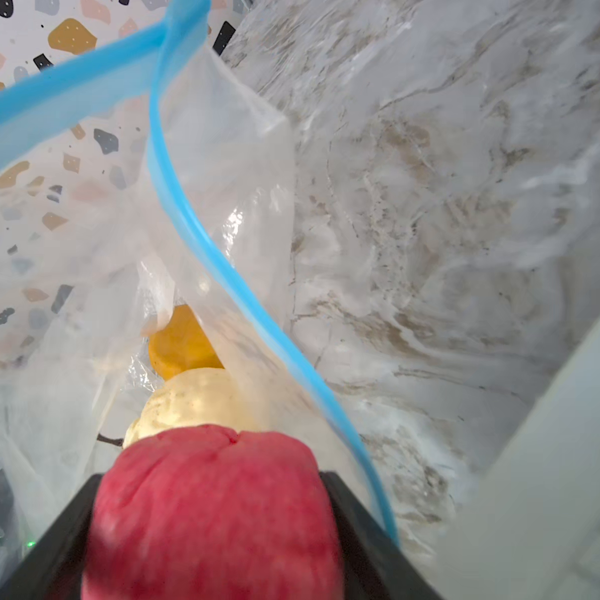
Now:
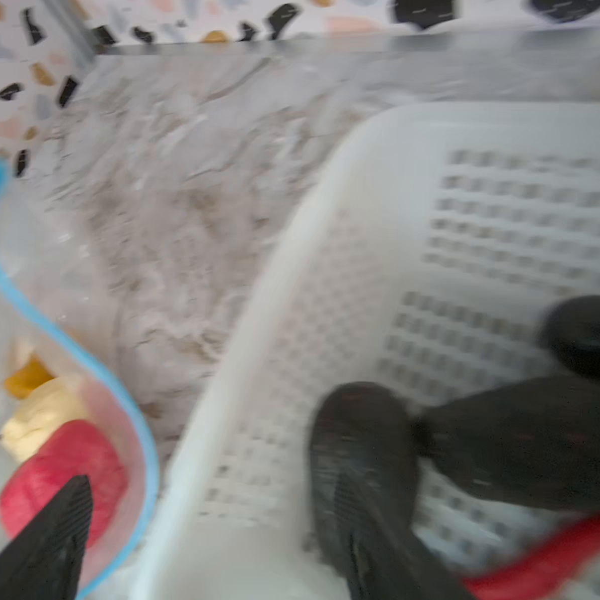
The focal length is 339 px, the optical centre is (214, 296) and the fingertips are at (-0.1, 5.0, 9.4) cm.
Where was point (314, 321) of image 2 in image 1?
out of view
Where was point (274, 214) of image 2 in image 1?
[543, 142]
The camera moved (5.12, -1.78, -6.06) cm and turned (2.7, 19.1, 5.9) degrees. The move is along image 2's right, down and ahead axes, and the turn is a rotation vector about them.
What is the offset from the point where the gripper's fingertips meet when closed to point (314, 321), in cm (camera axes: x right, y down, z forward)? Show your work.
Same point in image 1: out of view, so can't triangulate
Depth ≈ 18.7 cm
Right of the camera = (x - centre x) × depth / focal length = (314 - 214) × 18.7 / 339 = 5.5 cm
Down from the camera = (y - centre y) × depth / focal length = (321 - 296) × 18.7 / 339 = 1.4 cm
Offset = (right, down, depth) - fingertips = (5.5, 1.4, 18.7) - (-0.1, 5.0, 9.4) = (5.6, -3.6, 9.3) cm
Between the fingers? no
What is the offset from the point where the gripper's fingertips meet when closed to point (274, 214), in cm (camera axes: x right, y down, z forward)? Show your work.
Same point in image 1: (543, 142)
Lens distortion: small
With the camera's turn undone = (543, 142) rotated by (-2.7, -19.1, -5.9) degrees = (357, 169)
Disparity in x = 357 - 274 = 83 px
Pixels from centre = 357 - 214 = 143 px
Depth = (focal length × move right - pixels from centre × move ahead) / disparity = (339 × 5.12 - 143 × (-6.06)) / 83 = (1735.68 - (-866.58)) / 83 = 2602.26 / 83 = 31.4 cm
Right of the camera ≈ 5.6 cm
Down from the camera ≈ -7.1 cm
Offset = (right, down, depth) - fingertips = (5.6, -7.1, 31.4) - (-0.1, 5.0, 9.4) = (5.7, -12.1, 22.0) cm
Between the fingers? no
